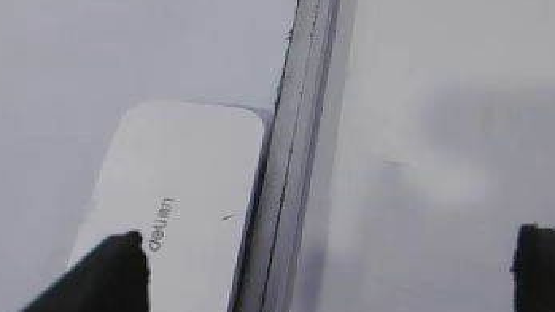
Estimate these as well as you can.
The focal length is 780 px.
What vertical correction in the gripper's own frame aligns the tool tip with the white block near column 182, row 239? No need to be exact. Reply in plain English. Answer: Move 90 mm down.
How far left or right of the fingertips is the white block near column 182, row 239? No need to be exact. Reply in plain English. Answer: 52 mm left, approximately.
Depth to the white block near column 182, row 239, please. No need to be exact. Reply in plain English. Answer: 292 mm, roughly.
